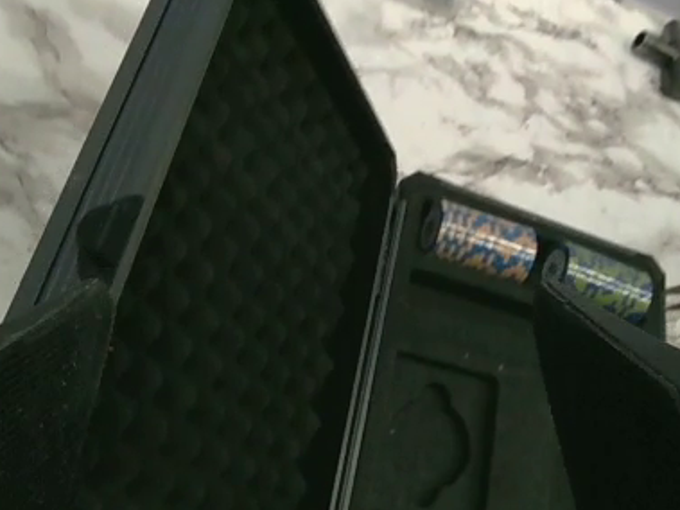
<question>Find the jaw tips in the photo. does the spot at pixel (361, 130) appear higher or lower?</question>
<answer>The spot at pixel (361, 130) is higher in the photo.</answer>
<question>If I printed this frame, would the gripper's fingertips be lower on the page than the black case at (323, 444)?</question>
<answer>No.</answer>
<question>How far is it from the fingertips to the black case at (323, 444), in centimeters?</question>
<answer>It's 25.1 cm.</answer>
